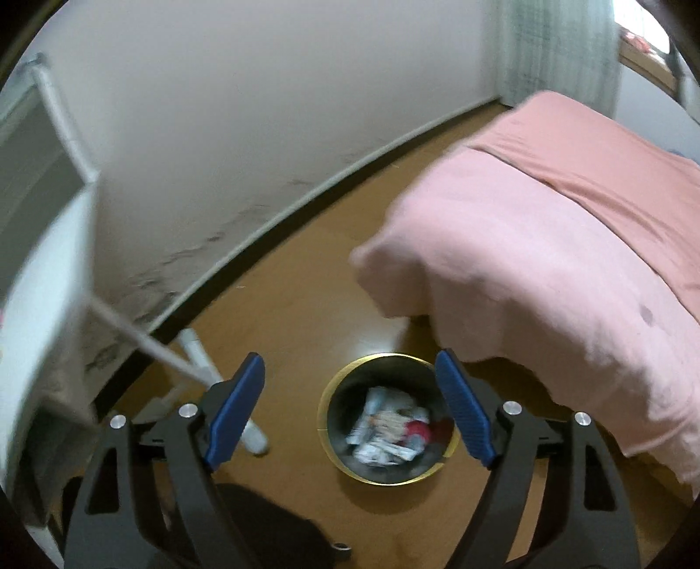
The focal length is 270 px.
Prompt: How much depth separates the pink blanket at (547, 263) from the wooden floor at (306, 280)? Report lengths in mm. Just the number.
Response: 631

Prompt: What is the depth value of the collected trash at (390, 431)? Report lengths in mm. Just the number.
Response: 537

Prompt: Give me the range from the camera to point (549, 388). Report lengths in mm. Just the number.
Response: 380

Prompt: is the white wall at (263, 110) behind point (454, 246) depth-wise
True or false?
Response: True

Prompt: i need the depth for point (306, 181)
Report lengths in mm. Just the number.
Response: 1037

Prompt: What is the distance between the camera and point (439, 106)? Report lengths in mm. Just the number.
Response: 1393

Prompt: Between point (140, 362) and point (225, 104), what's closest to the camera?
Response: point (225, 104)

